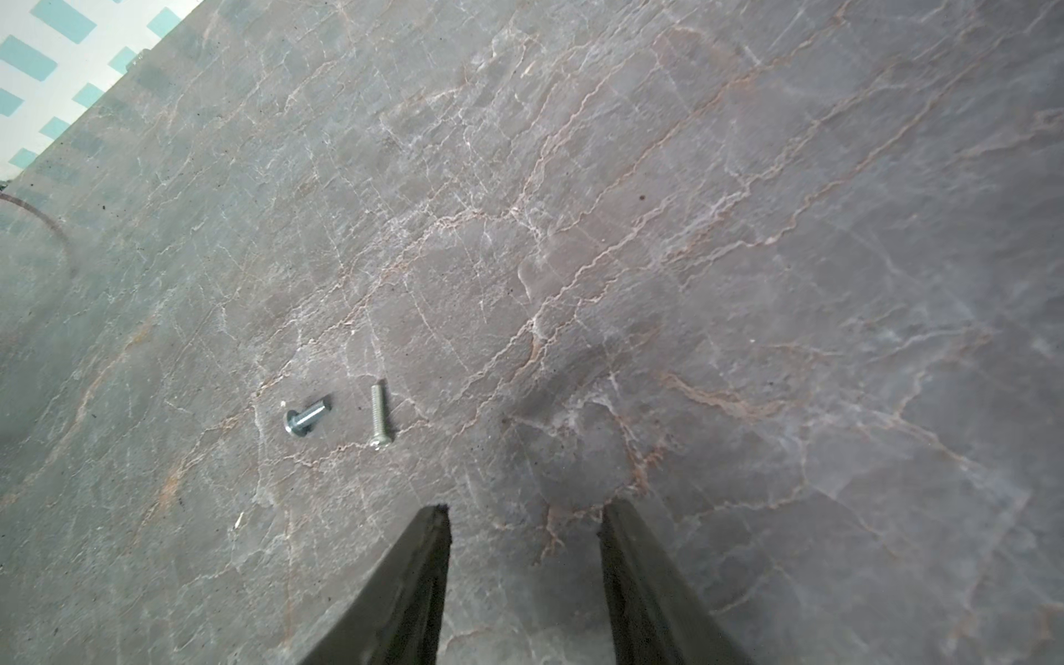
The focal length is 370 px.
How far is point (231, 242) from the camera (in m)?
0.214
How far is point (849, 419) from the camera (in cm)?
9.4
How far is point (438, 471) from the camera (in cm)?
13.1
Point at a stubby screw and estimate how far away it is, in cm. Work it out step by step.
Position in the image: (382, 437)
Opposite edges: (372, 386), (381, 444)
Size in the image = sqrt((381 - 372)^2 + (444 - 386)^2) = 59 px
Physical size ≈ 2.2 cm
Depth = focal length * physical size / size in the image = 370 * 2.2 / 59 = 13.8 cm
